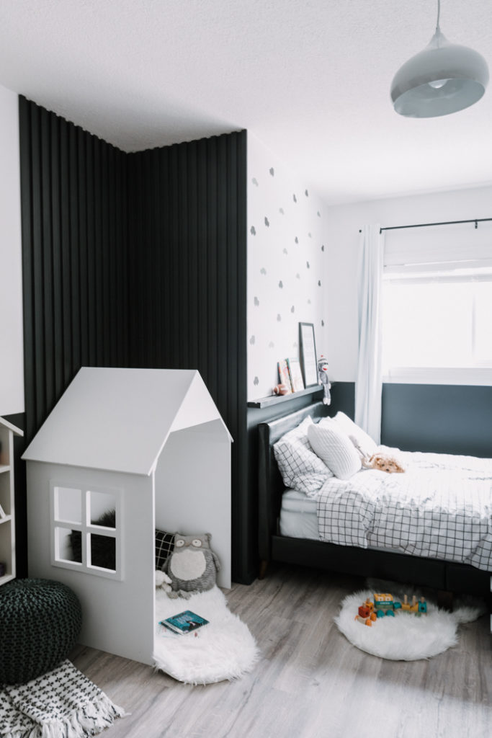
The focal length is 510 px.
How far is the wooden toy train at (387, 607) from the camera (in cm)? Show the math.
Edges: (355, 617), (427, 603)
Actual span ≈ 36.9 cm
Apparent span = √((427 - 355)² + (617 - 603)²) = 73 px
Depth = focal length × actual span / apparent span = 510 × 36.9 / 73 = 257.8 cm
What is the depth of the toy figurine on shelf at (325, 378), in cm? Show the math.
Edges: (321, 356), (327, 406)
Actual span ≈ 40.8 cm
Apparent span = √((327 - 321)² + (406 - 356)²) = 50 px
Depth = focal length × actual span / apparent span = 510 × 40.8 / 50 = 416.2 cm
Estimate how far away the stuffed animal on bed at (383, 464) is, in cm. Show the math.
Edges: (361, 460), (404, 468)
Actual span ≈ 28.4 cm
Apparent span = √((404 - 361)² + (468 - 460)²) = 44 px
Depth = focal length × actual span / apparent span = 510 × 28.4 / 44 = 329.2 cm
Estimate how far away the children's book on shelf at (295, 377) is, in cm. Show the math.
Edges: (292, 359), (298, 391)
Actual span ≈ 23.9 cm
Apparent span = √((298 - 292)² + (391 - 359)²) = 33 px
Depth = focal length × actual span / apparent span = 510 × 23.9 / 33 = 369.4 cm
